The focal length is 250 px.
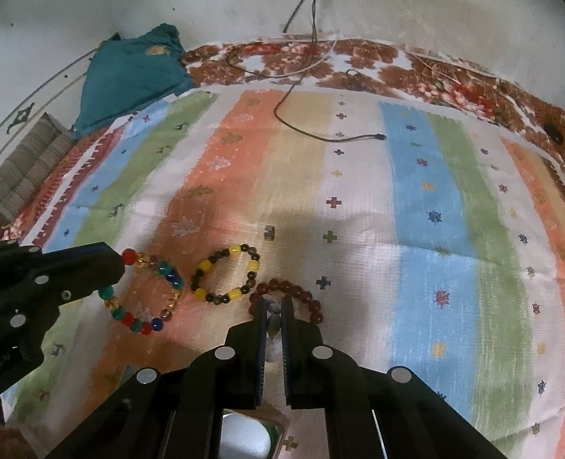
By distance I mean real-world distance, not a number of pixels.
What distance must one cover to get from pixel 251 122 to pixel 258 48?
479 mm

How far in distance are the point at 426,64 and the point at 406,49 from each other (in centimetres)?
9.6

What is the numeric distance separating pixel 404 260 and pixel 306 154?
0.227m

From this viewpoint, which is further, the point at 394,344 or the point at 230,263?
the point at 230,263

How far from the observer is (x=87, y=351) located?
8.47 inches

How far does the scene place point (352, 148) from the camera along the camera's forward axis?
395 millimetres

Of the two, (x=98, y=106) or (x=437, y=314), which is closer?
(x=437, y=314)

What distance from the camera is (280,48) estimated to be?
2.267 feet

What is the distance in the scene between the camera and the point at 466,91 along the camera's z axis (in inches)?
20.34

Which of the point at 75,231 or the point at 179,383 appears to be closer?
the point at 179,383

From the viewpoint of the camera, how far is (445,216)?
0.980 feet

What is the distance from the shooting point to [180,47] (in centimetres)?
77.4

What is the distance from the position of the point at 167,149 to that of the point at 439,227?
0.484 meters

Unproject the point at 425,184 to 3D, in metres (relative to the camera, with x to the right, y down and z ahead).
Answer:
(0.219, -0.072, 0.338)

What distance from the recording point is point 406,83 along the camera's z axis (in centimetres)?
55.1

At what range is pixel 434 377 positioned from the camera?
0.187 metres

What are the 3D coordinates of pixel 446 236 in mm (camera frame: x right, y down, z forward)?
(216, 6, 280)

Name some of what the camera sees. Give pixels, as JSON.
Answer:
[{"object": "pale bracelet", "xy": [273, 321]}]
